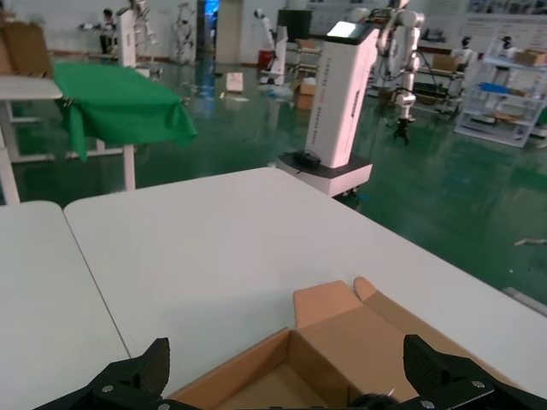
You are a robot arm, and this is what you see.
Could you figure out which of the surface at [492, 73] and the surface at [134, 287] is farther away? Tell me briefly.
Looks like the surface at [492, 73].
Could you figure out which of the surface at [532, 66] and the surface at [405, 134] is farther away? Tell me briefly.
Looks like the surface at [532, 66].
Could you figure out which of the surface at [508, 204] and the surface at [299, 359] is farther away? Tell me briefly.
Looks like the surface at [508, 204].
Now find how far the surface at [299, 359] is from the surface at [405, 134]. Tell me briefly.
About 7.5 feet, straight-line.
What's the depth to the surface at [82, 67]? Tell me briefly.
7.0 feet, roughly.
